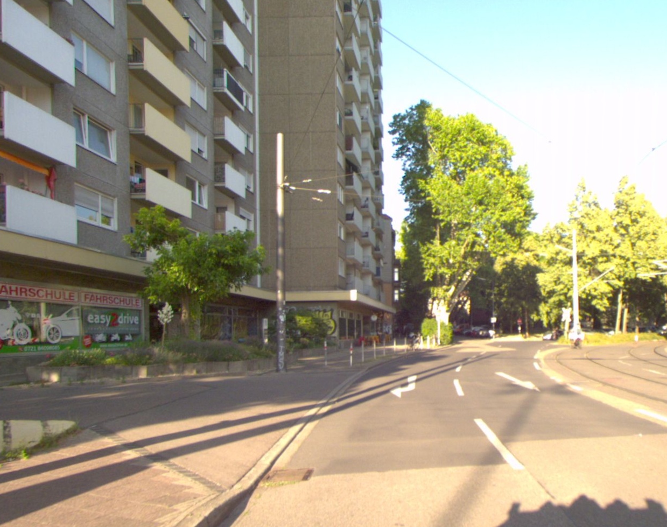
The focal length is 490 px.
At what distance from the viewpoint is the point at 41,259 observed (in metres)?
16.9

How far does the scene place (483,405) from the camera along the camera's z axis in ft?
28.4

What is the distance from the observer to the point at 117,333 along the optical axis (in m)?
22.3

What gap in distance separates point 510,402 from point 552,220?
43980mm

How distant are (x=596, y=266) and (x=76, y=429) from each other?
50435 mm

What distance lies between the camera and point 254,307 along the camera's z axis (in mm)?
34194

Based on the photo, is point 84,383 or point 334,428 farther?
point 84,383

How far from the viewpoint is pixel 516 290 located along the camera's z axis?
67.5 meters

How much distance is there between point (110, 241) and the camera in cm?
2236

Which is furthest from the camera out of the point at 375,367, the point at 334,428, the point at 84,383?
the point at 375,367

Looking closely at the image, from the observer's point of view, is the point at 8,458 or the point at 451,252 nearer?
the point at 8,458

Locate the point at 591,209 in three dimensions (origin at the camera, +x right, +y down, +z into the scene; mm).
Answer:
(25211, -5560, 44575)

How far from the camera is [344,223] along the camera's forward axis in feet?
129

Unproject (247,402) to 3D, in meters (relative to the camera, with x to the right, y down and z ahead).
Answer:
(-1.75, 3.04, 11.07)

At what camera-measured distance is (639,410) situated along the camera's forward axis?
6.95 meters

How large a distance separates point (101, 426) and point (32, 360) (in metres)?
11.2

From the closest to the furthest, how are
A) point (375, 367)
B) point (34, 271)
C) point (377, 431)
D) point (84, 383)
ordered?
1. point (377, 431)
2. point (84, 383)
3. point (34, 271)
4. point (375, 367)

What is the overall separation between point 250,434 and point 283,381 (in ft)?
24.1

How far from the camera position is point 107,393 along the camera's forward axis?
13.0m

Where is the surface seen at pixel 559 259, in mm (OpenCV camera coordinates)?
(22701, -662, 45943)

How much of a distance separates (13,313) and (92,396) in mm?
6828

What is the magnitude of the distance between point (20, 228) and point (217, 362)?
6765mm
